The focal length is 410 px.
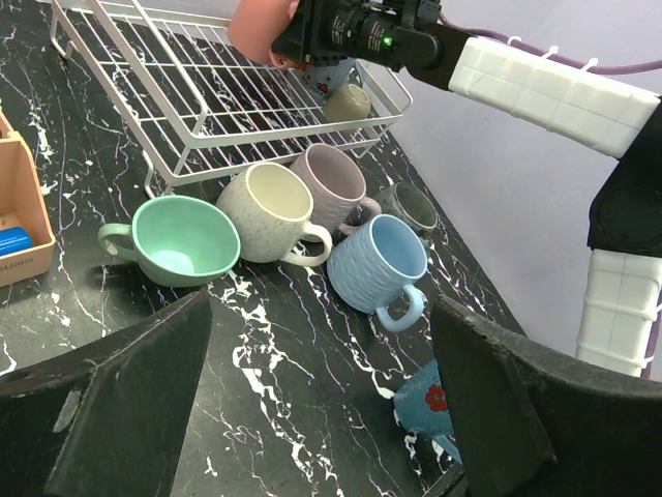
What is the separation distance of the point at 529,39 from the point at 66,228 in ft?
2.43

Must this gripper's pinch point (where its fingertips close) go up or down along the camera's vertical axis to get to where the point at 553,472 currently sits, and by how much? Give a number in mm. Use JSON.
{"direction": "down", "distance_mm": 20}

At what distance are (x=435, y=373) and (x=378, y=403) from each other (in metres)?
0.08

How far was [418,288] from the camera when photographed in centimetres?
60.9

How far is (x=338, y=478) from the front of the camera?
376 mm

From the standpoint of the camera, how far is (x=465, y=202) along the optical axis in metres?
0.78

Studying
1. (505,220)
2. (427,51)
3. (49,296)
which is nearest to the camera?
(49,296)

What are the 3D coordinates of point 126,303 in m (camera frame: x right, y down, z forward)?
(-0.172, 0.046, 0.353)

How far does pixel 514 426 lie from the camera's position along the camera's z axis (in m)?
0.08

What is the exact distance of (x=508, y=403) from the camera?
85 millimetres

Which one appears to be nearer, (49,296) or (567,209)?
(49,296)

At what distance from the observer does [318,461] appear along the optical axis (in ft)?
1.23

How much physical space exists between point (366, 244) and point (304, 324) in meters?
0.11

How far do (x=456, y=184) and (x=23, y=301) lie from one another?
70.7 cm

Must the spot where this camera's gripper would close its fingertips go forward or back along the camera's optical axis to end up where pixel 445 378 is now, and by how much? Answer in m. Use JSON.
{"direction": "back", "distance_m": 0.020}

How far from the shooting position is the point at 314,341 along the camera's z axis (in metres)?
0.45

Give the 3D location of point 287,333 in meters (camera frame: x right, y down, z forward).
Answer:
(-0.039, 0.088, 0.431)

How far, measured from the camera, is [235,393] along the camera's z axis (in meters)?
0.36

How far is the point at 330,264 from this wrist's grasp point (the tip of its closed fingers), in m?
0.36

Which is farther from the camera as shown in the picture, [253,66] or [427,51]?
[253,66]

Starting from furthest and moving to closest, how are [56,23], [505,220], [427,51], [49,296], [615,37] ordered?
[505,220], [615,37], [56,23], [427,51], [49,296]

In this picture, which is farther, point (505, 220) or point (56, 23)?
point (505, 220)

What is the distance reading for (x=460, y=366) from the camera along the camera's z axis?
0.376ft

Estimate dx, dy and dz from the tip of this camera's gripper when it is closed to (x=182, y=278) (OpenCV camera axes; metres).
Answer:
(-0.115, 0.003, 0.187)

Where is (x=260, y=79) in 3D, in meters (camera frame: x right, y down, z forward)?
(-0.105, -0.284, 0.669)

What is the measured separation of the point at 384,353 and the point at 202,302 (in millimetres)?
390
